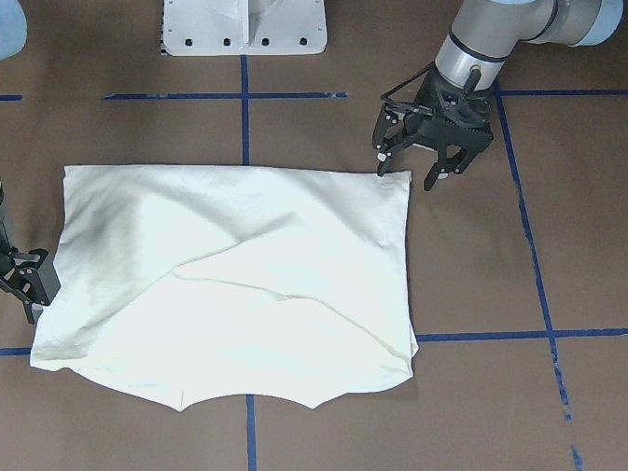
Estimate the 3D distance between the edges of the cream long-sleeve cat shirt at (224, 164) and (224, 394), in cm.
32.3
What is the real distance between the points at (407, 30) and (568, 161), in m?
0.340
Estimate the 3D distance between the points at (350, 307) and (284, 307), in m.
0.088
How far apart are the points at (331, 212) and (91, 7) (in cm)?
54.9
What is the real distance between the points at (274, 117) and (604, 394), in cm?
59.8
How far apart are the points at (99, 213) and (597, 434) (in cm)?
70.6
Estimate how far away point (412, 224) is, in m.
0.914
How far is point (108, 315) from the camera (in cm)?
82.5
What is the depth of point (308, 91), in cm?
101.0
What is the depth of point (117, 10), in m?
1.063
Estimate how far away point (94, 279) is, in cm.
84.1
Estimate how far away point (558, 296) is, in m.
0.881
